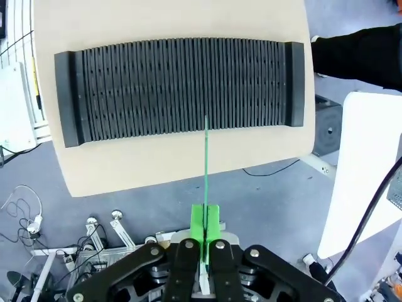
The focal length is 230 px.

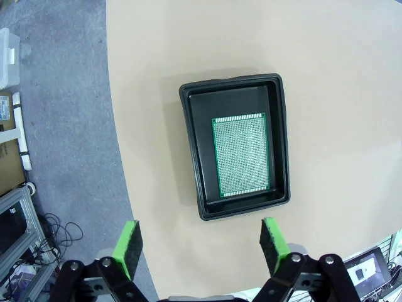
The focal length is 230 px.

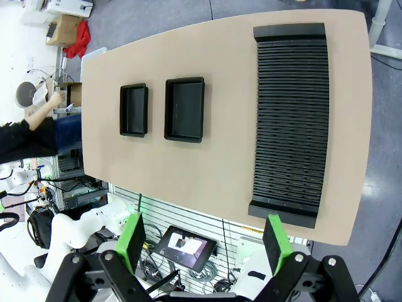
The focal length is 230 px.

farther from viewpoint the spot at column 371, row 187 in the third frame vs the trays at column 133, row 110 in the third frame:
the spot at column 371, row 187 in the third frame
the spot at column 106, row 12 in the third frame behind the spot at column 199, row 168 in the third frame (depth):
146.7 centimeters
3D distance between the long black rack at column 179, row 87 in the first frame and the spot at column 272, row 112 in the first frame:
19.9 centimeters
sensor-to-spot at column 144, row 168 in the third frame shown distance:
82.6 centimeters
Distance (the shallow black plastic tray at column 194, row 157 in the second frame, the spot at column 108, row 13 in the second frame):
24.4 centimeters
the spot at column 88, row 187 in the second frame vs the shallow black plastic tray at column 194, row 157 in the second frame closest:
the shallow black plastic tray at column 194, row 157 in the second frame
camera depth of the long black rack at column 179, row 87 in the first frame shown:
40.2 centimeters
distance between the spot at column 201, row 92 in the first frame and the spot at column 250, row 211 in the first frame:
143.3 centimeters
